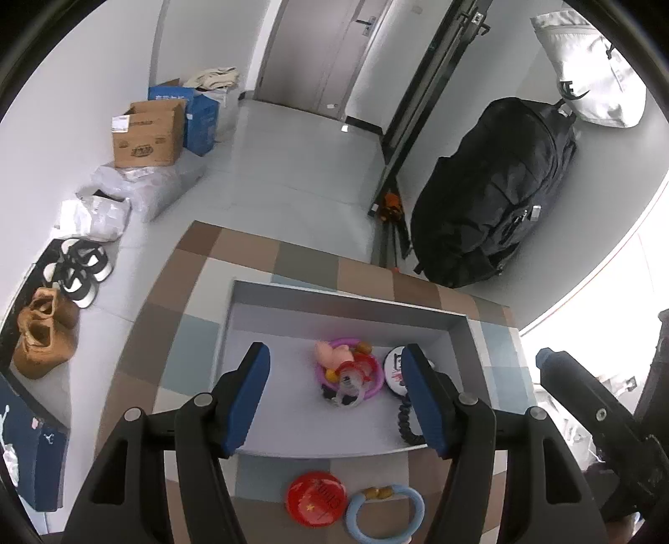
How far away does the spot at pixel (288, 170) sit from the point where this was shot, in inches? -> 45.7 in
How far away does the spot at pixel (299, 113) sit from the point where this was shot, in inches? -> 71.5 in
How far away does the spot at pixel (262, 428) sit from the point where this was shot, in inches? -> 5.8 in
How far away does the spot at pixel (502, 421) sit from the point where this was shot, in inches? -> 2.4 in
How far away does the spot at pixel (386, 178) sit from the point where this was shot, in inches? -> 37.8 in
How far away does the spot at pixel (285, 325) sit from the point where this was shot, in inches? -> 7.1 in
